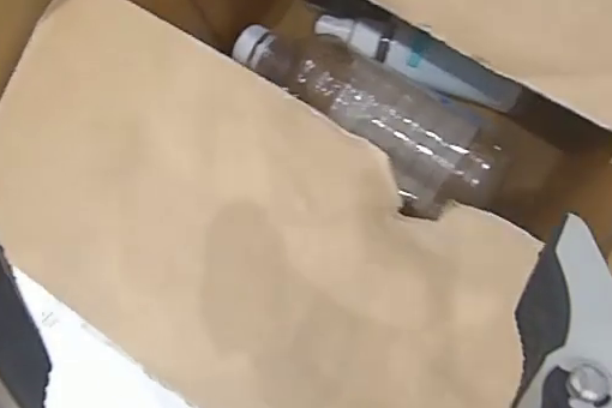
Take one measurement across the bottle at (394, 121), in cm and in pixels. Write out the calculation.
Physical size ≈ 15.3 cm
Edges: (303, 39), (487, 204)
Size in pixels = sqrt((487 - 303)^2 + (204 - 39)^2) = 247 px
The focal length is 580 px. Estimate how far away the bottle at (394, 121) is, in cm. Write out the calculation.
Depth = focal length * physical size / size in pixels = 580 * 15.3 / 247 = 35.9 cm
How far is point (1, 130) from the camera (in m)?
0.25
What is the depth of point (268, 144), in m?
0.23
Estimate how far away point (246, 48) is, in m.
0.37
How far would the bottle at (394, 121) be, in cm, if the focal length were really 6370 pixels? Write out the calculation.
Depth = focal length * physical size / size in pixels = 6370 * 15.3 / 247 = 394.6 cm
